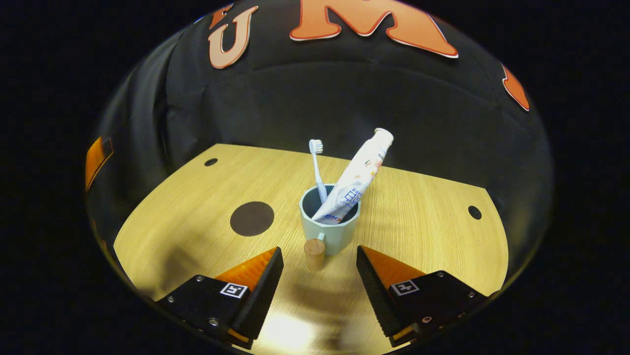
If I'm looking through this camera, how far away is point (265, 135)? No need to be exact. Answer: 50 cm
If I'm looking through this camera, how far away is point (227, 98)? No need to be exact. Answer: 42 cm
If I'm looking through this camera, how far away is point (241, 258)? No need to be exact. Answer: 22 cm
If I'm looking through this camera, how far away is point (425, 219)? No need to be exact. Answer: 27 cm
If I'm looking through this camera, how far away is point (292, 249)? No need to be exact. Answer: 24 cm
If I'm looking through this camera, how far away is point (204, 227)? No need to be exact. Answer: 27 cm
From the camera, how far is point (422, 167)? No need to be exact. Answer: 37 cm
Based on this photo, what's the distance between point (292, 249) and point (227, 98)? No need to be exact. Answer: 57 cm
